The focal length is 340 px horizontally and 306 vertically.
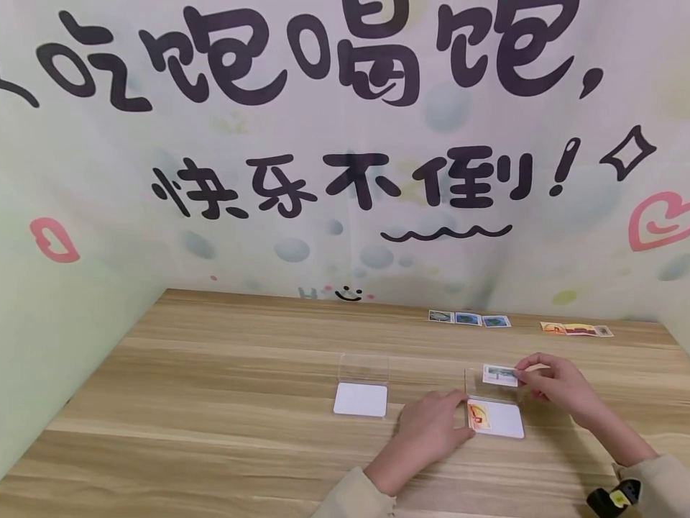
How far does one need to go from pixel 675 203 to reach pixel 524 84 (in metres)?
0.331

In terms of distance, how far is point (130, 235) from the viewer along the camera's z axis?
63.5 cm

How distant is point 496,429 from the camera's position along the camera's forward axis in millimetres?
469

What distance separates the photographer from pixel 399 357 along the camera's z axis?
579 mm

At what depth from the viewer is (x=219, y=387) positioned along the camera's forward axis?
0.556 meters

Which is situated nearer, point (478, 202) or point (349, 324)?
point (478, 202)

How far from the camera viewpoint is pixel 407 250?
0.574 meters

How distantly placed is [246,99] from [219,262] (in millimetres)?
335

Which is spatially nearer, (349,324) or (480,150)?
(480,150)

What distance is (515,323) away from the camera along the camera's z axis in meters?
0.631

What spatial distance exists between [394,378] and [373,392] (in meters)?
0.044

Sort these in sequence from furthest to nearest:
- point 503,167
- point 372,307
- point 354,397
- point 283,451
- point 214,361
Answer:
point 372,307
point 214,361
point 354,397
point 283,451
point 503,167

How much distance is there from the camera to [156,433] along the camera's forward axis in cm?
50.0

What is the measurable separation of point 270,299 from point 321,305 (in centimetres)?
10.7

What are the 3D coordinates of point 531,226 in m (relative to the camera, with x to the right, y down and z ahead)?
(0.277, -0.053, 0.485)

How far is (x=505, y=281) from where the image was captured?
589 millimetres

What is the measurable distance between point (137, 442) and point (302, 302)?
33.7cm

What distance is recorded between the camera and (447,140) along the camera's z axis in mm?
421

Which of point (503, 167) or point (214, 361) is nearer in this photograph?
point (503, 167)

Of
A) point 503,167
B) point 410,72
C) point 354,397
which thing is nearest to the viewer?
point 410,72

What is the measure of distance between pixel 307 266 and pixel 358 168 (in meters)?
0.241

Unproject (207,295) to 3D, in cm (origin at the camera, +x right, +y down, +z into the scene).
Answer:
(-27.6, 8.2, 73.2)

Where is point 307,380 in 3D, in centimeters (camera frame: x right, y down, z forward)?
(-5.8, 21.3, 55.4)
